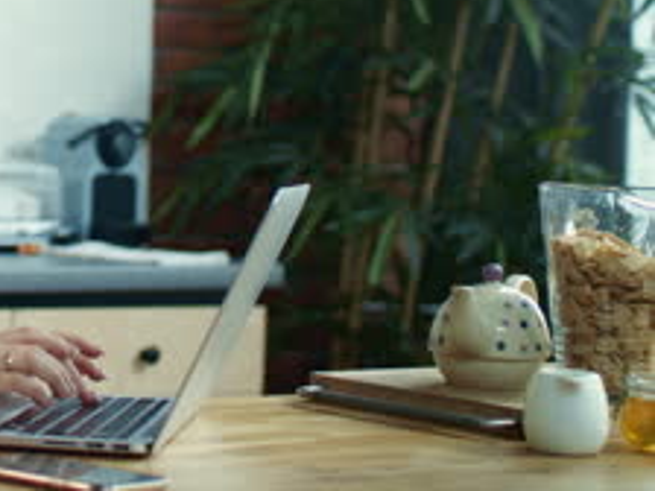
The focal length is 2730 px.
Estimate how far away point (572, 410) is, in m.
2.188
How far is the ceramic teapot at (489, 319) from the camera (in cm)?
236.6
